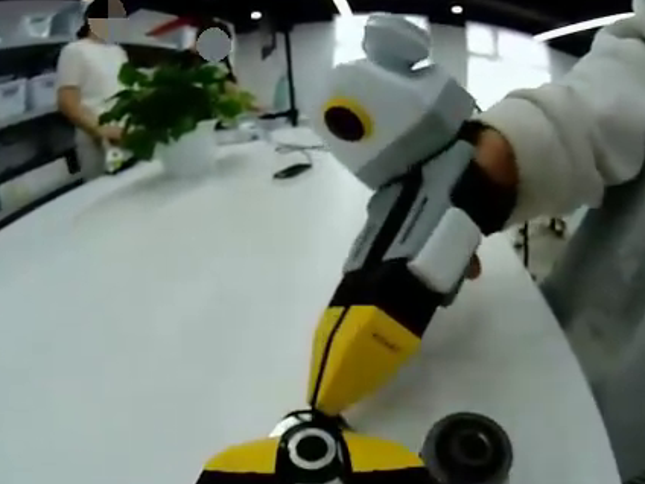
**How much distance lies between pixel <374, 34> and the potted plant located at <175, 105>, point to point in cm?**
62 cm

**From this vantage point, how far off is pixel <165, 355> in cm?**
18 cm

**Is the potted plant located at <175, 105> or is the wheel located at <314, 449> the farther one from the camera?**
the potted plant

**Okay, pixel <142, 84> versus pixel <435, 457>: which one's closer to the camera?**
pixel <435, 457>

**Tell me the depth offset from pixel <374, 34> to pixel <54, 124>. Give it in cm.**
167 cm

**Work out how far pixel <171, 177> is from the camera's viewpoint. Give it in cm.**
73 cm

